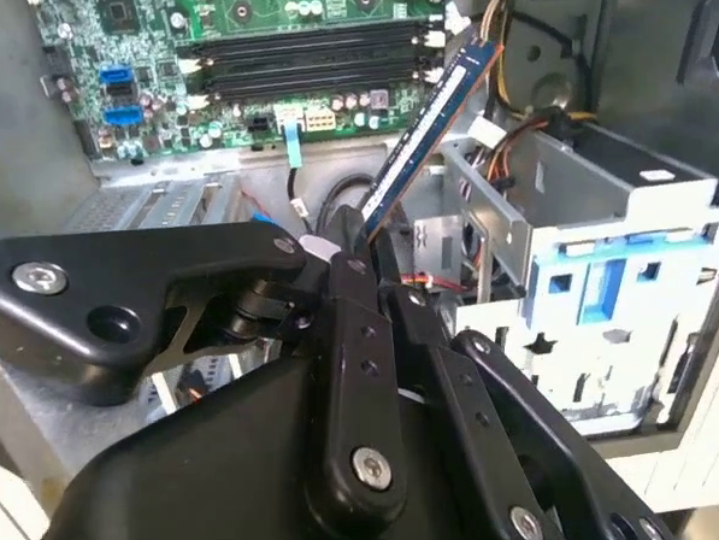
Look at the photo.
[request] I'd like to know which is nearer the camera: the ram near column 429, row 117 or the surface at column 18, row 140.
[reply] the ram near column 429, row 117
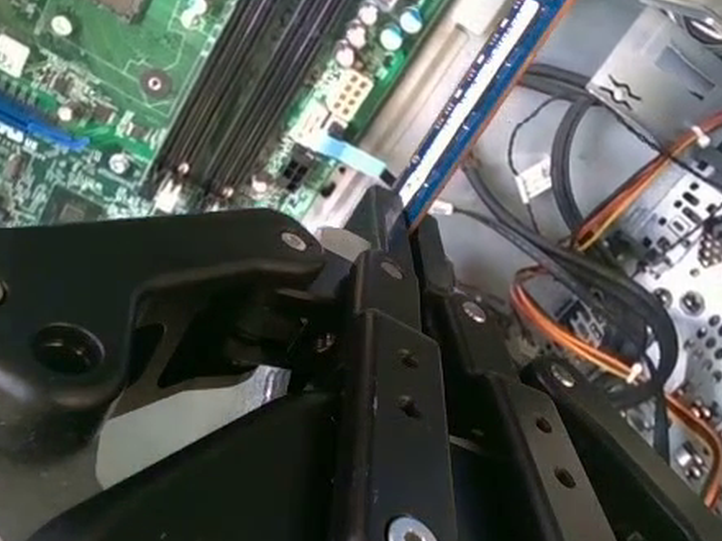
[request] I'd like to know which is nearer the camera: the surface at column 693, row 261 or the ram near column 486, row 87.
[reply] the ram near column 486, row 87
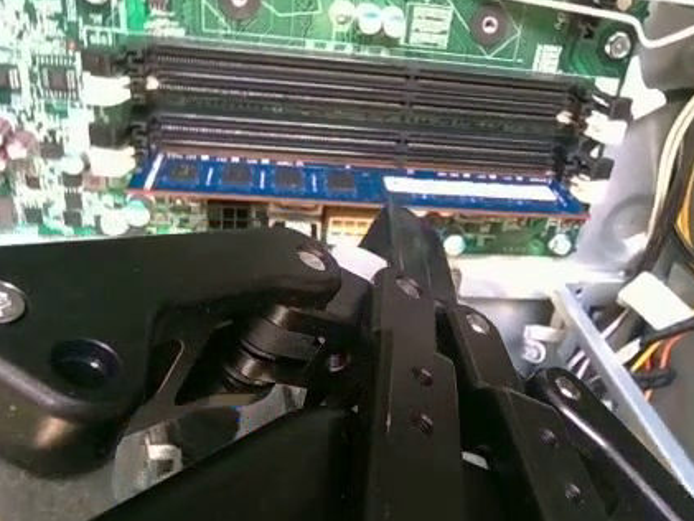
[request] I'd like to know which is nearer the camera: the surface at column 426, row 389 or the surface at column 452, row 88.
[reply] the surface at column 426, row 389
